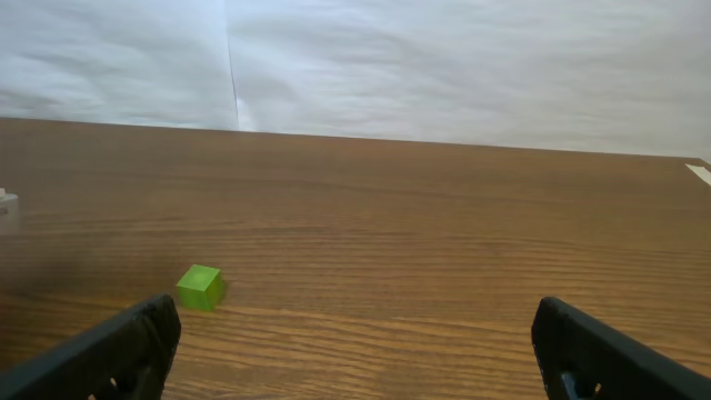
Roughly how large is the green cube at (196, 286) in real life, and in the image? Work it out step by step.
Physical size ~ 3.7 cm
Edge pixels: (178, 284), (223, 291)
Size in pixels = sqrt((223 - 178)**2 + (291 - 284)**2) = 46 px
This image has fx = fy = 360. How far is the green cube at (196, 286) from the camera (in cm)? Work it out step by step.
Depth = focal length * physical size / size in pixels = 360 * 3.7 / 46 = 29.0 cm
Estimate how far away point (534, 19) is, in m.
0.515
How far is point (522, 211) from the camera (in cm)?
46.0
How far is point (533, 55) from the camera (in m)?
0.541
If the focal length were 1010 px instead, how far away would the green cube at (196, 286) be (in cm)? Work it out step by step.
Depth = focal length * physical size / size in pixels = 1010 * 3.7 / 46 = 81.2 cm
